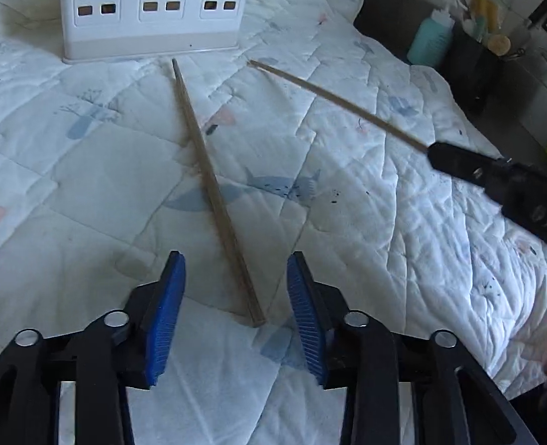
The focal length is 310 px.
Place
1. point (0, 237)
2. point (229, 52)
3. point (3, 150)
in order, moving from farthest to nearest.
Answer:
point (229, 52) > point (3, 150) > point (0, 237)

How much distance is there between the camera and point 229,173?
0.620 feet

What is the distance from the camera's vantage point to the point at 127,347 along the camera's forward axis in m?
0.07

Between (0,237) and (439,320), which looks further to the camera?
(439,320)

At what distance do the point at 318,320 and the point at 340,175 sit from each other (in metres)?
0.15

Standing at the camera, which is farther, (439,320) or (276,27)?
(276,27)

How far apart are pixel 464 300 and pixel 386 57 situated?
0.40 meters

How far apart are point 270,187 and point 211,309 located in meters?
0.09

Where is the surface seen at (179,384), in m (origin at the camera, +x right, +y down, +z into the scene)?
(-0.037, 0.069, 0.113)

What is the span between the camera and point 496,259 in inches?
8.28

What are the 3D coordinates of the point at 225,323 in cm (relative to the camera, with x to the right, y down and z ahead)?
(-2.1, 4.7, 13.5)

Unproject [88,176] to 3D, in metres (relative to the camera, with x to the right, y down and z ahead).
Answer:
(-0.109, -0.025, 0.157)

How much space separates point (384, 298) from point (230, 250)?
0.09 metres

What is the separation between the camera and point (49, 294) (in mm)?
114

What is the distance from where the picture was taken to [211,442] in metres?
0.10

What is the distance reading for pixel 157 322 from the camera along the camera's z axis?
3.00 inches

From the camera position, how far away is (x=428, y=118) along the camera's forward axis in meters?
0.32

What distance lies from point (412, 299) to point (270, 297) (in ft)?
0.29

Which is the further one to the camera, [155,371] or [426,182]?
[426,182]

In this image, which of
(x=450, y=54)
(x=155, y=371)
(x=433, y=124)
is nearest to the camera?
(x=155, y=371)

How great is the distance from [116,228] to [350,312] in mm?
122

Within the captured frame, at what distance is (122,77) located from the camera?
0.22 m

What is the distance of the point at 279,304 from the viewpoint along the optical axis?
14.9 centimetres
